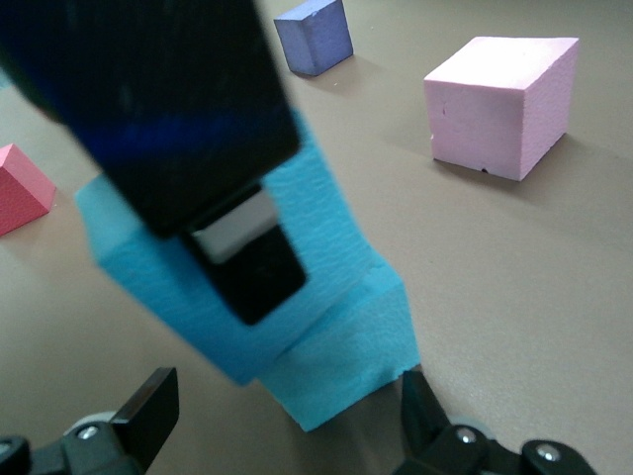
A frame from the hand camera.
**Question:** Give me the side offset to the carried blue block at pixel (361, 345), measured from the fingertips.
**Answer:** right 2.7 centimetres

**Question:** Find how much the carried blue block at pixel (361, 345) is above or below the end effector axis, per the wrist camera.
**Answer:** up 2.0 centimetres

